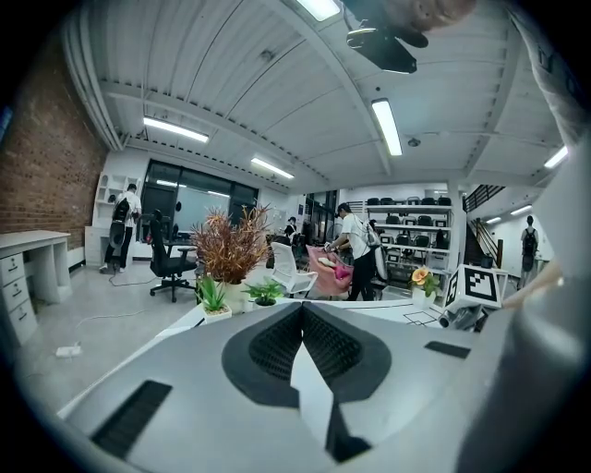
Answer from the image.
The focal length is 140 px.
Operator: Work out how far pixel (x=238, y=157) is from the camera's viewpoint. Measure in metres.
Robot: 3.117 m
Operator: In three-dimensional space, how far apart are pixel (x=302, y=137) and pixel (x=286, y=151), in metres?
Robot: 0.621 m
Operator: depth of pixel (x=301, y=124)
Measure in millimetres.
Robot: 1943 mm
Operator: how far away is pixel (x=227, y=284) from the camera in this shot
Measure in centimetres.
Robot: 28.4 cm
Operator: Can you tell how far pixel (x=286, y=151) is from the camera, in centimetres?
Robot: 279.4 cm
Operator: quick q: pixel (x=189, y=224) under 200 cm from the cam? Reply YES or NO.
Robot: NO
